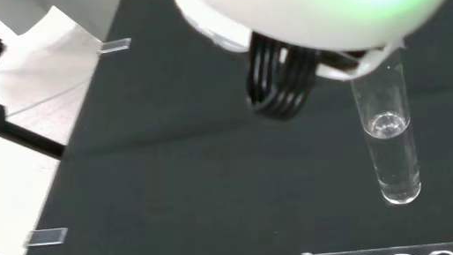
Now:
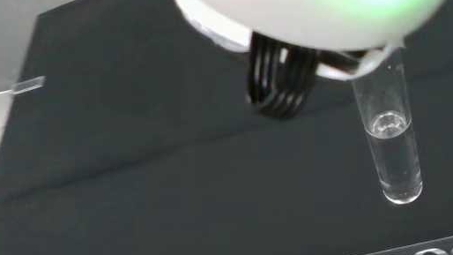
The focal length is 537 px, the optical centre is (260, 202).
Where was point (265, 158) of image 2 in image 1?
[349, 136]
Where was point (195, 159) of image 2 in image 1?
[276, 131]
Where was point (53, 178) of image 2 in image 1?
[134, 137]
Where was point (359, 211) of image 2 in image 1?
[445, 198]
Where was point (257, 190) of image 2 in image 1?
[339, 167]
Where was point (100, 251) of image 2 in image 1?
[176, 212]
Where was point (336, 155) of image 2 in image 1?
[424, 140]
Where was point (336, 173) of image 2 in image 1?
[423, 157]
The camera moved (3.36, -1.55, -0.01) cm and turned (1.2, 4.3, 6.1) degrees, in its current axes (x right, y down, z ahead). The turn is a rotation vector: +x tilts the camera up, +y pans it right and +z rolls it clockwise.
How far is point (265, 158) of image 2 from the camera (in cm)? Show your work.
In image 1: (349, 136)
Lens distortion: small
Corrected for the turn = (349, 136) rotated by (-1.2, -4.3, -6.1) degrees = (301, 141)
Shift in x = 301 - 265 = 36 px
Pixels from centre = 301 - 260 = 41 px
Depth = (focal length * move right - pixels from centre * move ahead) / shift = (537 * 3.36 - 41 * (-0.01)) / 36 = (1804.32 - (-0.41)) / 36 = 1804.73 / 36 = 50.1 cm
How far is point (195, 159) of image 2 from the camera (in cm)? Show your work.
In image 1: (276, 131)
Lens distortion: small
Corrected for the turn = (276, 131) rotated by (-1.2, -4.3, -6.1) degrees = (229, 143)
Shift in x = 229 - 195 = 34 px
Pixels from centre = 229 - 260 = -31 px
Depth = (focal length * move right - pixels from centre * move ahead) / shift = (537 * 3.36 - (-31) * (-0.01)) / 34 = (1804.32 - 0.31) / 34 = 1804.01 / 34 = 53.1 cm
